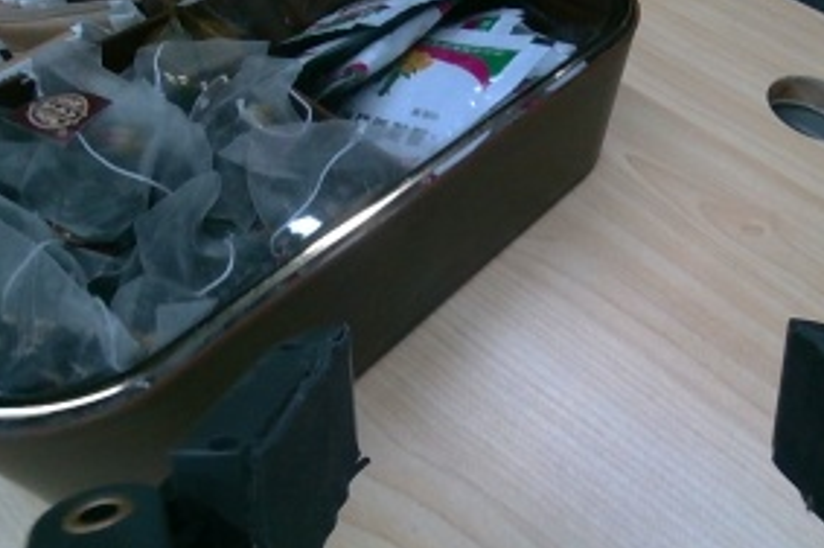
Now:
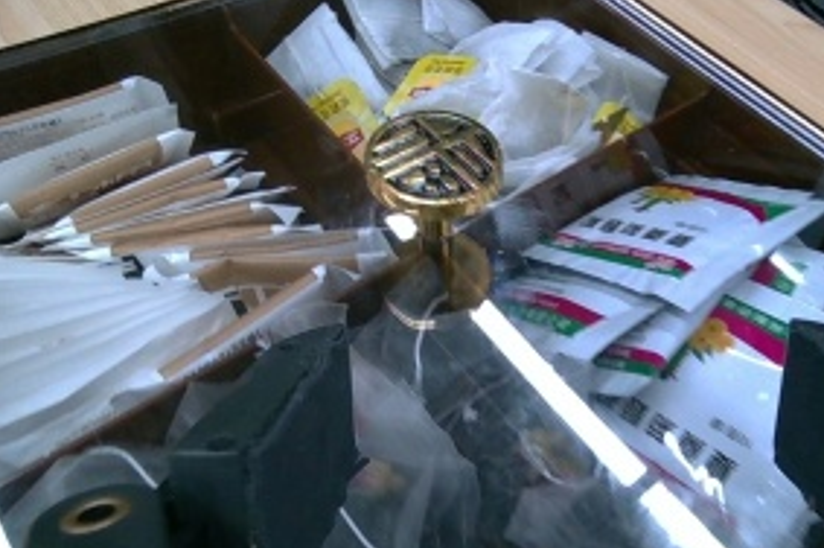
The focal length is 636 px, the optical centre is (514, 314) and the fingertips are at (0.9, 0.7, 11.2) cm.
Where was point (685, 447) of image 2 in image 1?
[393, 132]
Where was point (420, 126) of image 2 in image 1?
out of view
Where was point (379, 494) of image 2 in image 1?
[124, 150]
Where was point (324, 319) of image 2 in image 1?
[82, 56]
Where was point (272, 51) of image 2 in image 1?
out of view
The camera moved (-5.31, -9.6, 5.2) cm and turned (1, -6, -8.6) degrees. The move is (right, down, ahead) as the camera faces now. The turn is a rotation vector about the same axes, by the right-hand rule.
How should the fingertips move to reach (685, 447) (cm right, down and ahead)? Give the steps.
In image 1: (393, 132)
Lens distortion: small
With the camera's turn undone = (393, 132) rotated by (-1, 6, 8.6) degrees = (488, 135)
Disparity in y = 135 - 447 = -312 px
Pixels from centre = 135 - 314 = -179 px
Depth = (focal length * move down - pixels from centre * move ahead) / disparity = (636 * (-9.6) - (-179) * 5.2) / (-312) = (-6105.6 - (-930.8)) / (-312) = -5174.8 / (-312) = 16.6 cm
Right of the camera = (x - centre x) * depth / focal length = (685 - 514) * 16.6 / 636 = 4.5 cm
Down from the camera = (y - centre y) * depth / focal length = (447 - 314) * 16.6 / 636 = 3.5 cm
From the fingertips = (right, down, depth) - fingertips = (4.5, 3.5, 16.6) - (0.9, 0.7, 11.2) = (3.6, 2.8, 5.4) cm
Between the fingers? no
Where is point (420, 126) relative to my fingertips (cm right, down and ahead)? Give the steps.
In image 1: out of view, so can't triangulate
Estimated depth: about 15.4 cm
Right of the camera = (x - centre x) * depth / focal length = (420 - 514) * 15.4 / 636 = -2.3 cm
Down from the camera = (y - centre y) * depth / focal length = (126 - 314) * 15.4 / 636 = -4.6 cm
From the fingertips = (right, down, depth) - fingertips = (-2.3, -4.6, 15.4) - (0.9, 0.7, 11.2) = (-3.2, -5.3, 4.2) cm
Between the fingers? no
